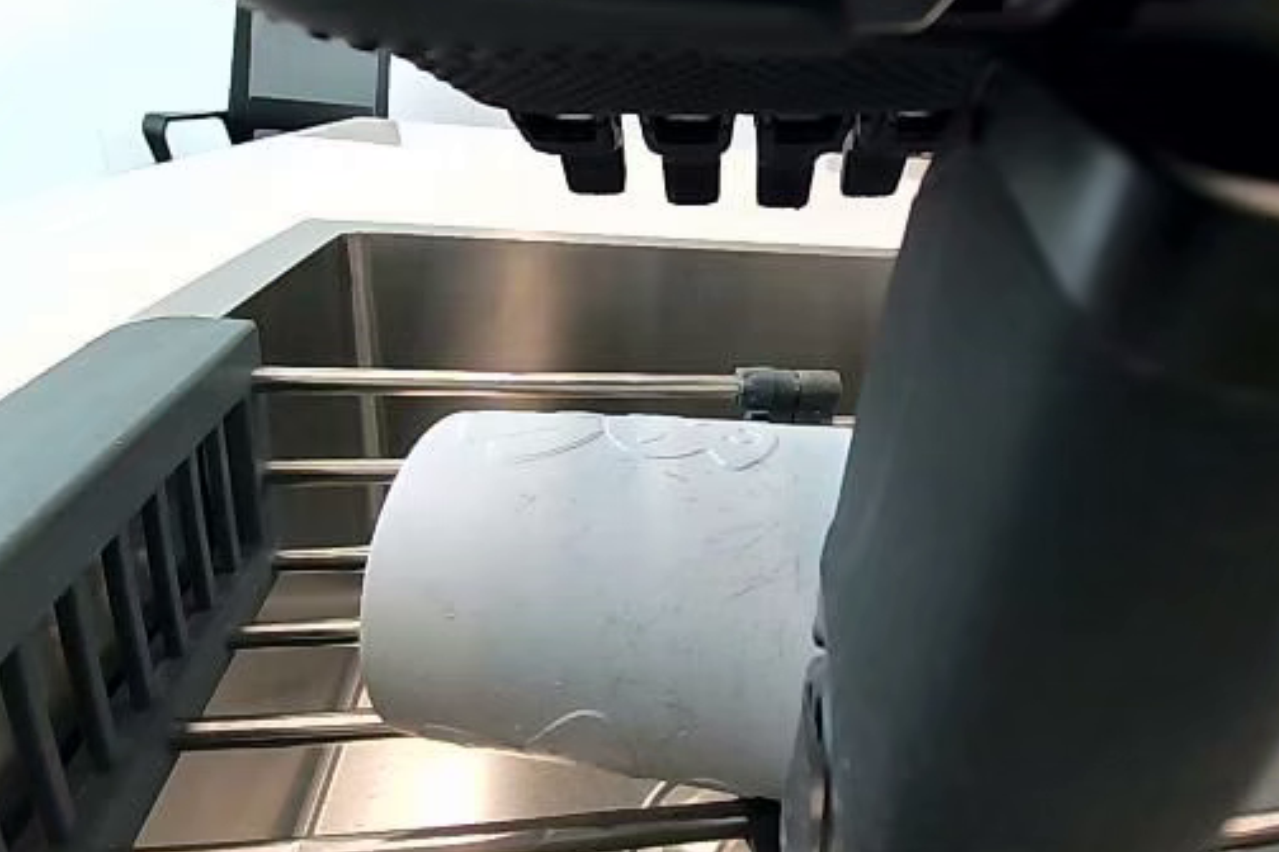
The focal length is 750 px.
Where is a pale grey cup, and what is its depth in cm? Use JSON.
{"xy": [605, 597], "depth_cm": 12.2}
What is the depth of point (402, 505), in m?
0.13
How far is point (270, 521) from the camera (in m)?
0.17
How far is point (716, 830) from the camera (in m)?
0.12
